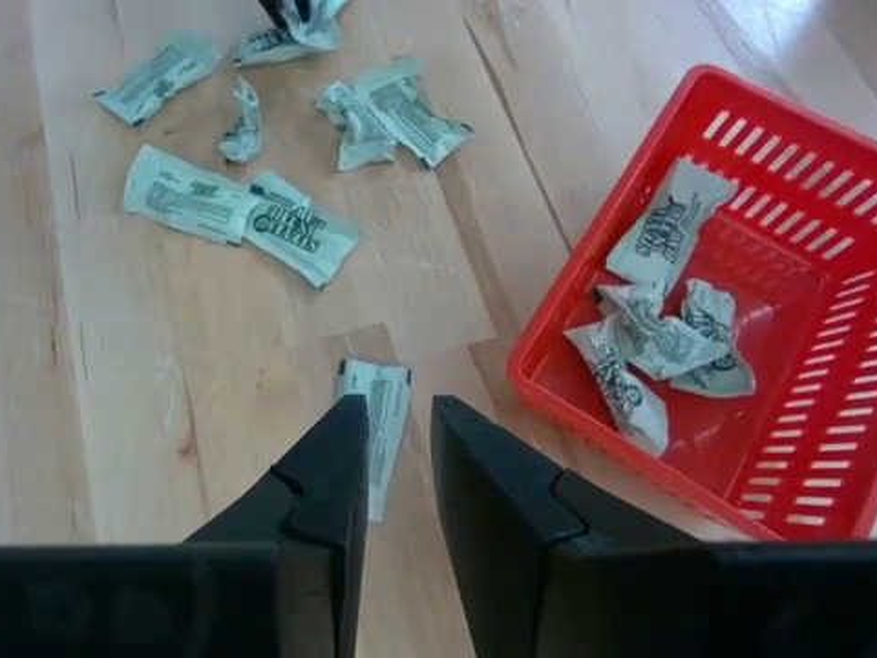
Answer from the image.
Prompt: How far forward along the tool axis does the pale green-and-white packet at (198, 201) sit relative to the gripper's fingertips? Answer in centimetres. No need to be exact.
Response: 18

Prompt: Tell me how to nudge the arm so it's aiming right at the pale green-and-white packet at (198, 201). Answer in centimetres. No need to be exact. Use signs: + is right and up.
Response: -8, +1

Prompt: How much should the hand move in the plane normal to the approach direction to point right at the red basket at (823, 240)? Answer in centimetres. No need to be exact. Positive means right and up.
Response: +18, +0

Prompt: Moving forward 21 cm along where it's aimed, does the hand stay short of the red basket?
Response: no

